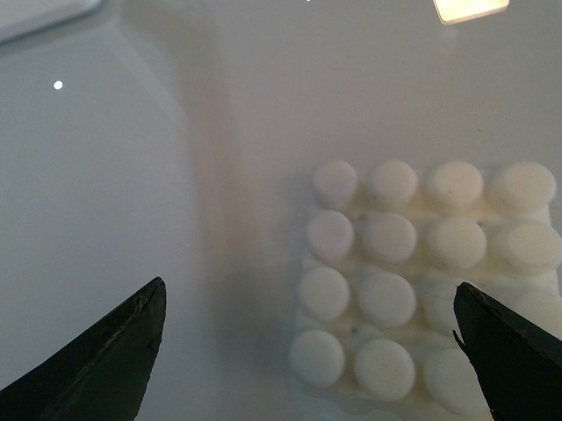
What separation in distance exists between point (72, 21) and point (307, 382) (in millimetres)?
431

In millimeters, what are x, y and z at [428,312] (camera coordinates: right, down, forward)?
(71, 47, 168)

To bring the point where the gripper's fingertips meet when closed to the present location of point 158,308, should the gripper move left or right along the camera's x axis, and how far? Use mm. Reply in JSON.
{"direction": "left", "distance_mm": 41}

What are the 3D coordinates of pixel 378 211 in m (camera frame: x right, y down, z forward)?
(0.053, -0.002, 0.191)

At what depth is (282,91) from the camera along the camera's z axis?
0.889ft

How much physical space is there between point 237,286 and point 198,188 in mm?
81

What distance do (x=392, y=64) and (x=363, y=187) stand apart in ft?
0.381

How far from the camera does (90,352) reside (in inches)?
2.73

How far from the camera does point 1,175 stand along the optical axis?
1.019 feet

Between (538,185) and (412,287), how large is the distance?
78 mm

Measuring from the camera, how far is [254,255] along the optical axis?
22.4 cm

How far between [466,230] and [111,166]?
0.261 m

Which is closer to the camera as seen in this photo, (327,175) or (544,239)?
(544,239)

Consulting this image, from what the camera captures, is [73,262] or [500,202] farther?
[73,262]

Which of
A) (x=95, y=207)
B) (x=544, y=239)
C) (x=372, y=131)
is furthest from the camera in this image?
(x=95, y=207)

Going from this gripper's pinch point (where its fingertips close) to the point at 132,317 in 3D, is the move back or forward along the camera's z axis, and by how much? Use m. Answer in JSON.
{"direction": "back", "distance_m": 0.020}

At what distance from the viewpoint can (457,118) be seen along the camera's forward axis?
0.225m

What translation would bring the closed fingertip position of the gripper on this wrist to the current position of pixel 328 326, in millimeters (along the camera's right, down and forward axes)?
(17, 36, 81)

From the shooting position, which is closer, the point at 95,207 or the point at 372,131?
the point at 372,131

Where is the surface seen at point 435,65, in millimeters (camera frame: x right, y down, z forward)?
(109, -105, 244)

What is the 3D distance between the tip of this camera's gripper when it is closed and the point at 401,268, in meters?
0.096

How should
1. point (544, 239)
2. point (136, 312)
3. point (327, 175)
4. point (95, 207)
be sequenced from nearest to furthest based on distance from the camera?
point (136, 312) < point (544, 239) < point (327, 175) < point (95, 207)

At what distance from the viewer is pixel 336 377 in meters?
0.164

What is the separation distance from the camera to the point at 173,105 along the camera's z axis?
294mm

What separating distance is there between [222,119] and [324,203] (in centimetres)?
12.4

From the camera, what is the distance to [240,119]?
27.0 centimetres

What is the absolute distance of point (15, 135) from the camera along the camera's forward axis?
0.328m
